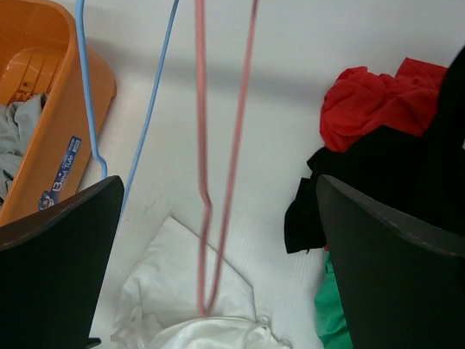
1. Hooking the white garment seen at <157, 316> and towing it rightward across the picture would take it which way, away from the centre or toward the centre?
Toward the centre.
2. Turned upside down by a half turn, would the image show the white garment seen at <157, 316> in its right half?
Yes.
